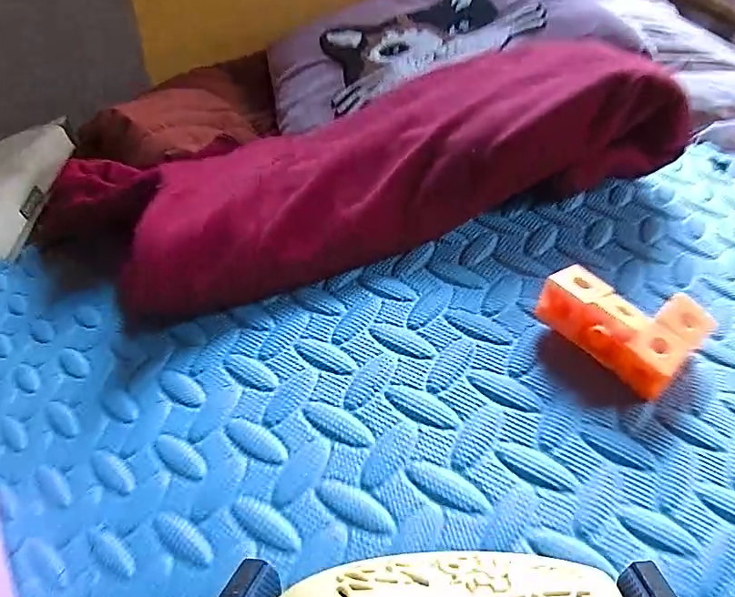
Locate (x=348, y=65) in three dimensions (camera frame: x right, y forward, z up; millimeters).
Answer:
(-29, 613, 273)

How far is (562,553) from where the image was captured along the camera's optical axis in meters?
0.152

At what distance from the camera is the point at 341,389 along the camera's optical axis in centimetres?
21.3

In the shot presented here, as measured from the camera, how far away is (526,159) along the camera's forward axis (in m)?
0.256

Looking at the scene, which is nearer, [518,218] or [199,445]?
[199,445]

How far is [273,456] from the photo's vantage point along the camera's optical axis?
0.637 ft

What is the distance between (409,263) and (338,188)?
0.049 metres

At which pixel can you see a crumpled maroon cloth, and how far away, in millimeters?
[379,182], 263 millimeters

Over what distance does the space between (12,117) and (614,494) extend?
0.954 meters

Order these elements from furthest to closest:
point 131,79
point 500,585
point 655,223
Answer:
point 131,79, point 655,223, point 500,585

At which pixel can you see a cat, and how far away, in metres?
(424, 36), 0.593 metres

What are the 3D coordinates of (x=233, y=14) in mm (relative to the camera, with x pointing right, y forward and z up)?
(-204, 732, 423)

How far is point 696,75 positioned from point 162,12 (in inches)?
27.29

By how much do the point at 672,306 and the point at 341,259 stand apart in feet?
0.477

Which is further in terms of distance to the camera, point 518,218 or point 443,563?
point 518,218

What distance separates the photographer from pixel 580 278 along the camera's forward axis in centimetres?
21.0

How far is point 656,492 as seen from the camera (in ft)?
0.532

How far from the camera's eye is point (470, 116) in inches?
10.65

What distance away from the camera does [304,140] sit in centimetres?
32.4
